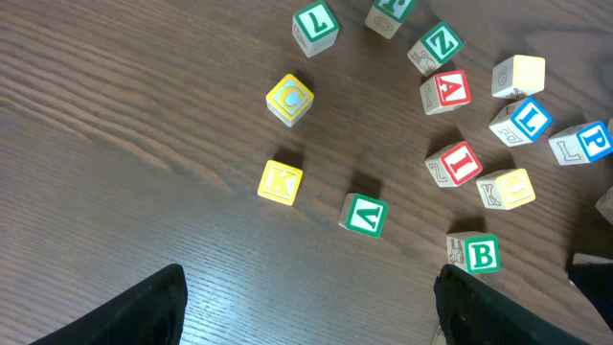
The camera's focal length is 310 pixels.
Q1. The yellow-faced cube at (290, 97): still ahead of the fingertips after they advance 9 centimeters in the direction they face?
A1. Yes

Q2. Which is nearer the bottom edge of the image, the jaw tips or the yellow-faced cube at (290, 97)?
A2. The jaw tips

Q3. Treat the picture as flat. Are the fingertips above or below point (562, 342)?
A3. Above

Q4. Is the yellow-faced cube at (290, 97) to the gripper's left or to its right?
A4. Left

